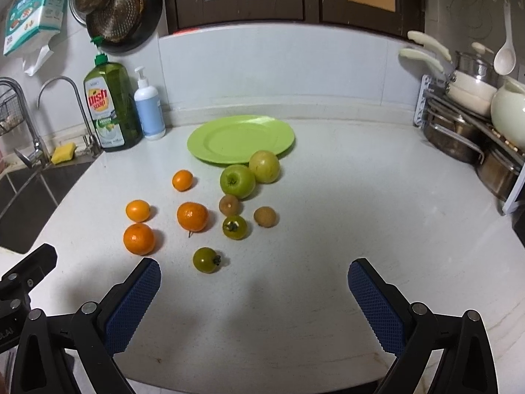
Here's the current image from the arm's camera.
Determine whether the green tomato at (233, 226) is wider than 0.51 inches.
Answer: yes
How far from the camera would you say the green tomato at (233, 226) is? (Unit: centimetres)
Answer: That's 26.3 centimetres.
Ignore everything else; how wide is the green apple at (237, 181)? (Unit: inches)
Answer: 2.0 inches
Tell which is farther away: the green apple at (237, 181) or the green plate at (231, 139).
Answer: Farther: the green plate
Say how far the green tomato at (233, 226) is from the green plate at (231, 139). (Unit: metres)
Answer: Somewhere around 0.269 metres.
